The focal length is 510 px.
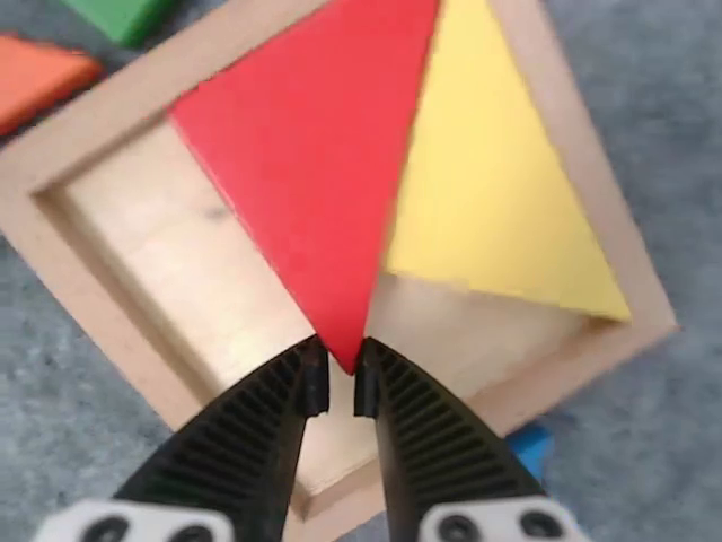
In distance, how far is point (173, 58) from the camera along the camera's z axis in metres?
0.112

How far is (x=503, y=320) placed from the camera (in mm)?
145

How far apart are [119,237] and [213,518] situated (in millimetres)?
78

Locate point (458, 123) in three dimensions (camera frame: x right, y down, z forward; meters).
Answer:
(0.025, -0.035, 0.126)

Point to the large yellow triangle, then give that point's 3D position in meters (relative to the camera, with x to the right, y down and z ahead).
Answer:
(498, 192), at (0.036, -0.019, 0.131)

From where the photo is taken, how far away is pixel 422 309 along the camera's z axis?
0.141 metres

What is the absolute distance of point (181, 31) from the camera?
118 mm

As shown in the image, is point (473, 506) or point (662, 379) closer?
point (473, 506)

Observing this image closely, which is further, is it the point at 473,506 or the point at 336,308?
the point at 336,308

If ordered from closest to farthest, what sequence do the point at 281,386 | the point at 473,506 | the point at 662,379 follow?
the point at 473,506, the point at 281,386, the point at 662,379

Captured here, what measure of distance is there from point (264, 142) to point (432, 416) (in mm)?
69

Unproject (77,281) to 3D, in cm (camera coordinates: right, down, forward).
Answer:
(-6.5, 0.4, 12.0)

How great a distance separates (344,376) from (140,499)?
0.243ft

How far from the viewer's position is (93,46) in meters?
0.116

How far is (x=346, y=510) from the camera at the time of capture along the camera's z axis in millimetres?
145

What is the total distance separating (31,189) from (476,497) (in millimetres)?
110

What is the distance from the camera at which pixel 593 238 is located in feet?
0.451

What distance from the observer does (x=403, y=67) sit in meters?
0.118
